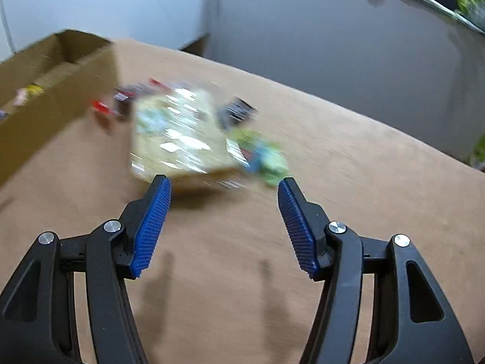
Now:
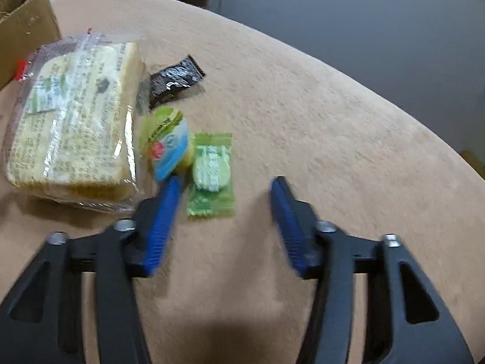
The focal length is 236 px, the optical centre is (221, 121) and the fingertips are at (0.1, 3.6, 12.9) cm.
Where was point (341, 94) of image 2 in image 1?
[337, 116]
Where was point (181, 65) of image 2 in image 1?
[234, 104]
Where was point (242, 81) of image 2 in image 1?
[274, 113]
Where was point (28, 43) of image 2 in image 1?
[97, 85]
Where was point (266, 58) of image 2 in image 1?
[284, 98]
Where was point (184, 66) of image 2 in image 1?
[237, 105]
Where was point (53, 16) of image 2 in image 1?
[118, 66]
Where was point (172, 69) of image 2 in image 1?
[230, 107]
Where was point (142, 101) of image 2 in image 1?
[224, 125]
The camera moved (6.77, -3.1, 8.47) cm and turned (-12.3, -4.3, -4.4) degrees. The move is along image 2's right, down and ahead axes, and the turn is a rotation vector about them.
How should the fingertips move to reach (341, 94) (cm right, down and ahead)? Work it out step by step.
Match in image 1: (337, 116)
Lens distortion: too large to triangulate
Depth: about 16.8 cm
Right of the camera: about 9.5 cm
Down from the camera: about -2.2 cm
From the fingertips = (right, down, depth) - fingertips = (9.5, -2.2, 16.8) - (0.1, 3.6, 12.9) = (9.4, -5.8, 3.9) cm
Between the fingers? no
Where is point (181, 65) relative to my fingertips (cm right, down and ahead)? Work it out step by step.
Match in image 1: (234, 104)
Lens distortion: small
Corrected for the turn = (234, 104) rotated by (12.3, 4.3, 4.4) degrees = (256, 53)
Shift in x = 256 - 181 = 75 px
Pixels from centre = 256 - 221 = 35 px
Depth = (focal length * move right - pixels from centre * move ahead) / shift = (236 * 6.77 - 35 * 8.47) / 75 = (1597.72 - 296.45) / 75 = 1301.27 / 75 = 17.4 cm
Right of the camera: about -3.0 cm
Down from the camera: about -4.3 cm
From the fingertips = (right, down, depth) - fingertips = (-3.0, -4.3, 17.4) - (0.1, 3.6, 12.9) = (-3.1, -7.9, 4.5) cm
Between the fingers? no
